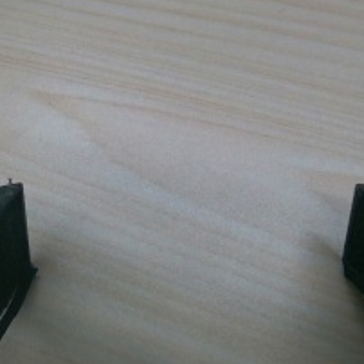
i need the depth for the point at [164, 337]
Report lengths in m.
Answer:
0.093 m.
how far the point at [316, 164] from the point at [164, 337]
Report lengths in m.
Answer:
0.066 m.
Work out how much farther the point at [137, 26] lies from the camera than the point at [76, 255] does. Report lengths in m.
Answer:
0.042 m.
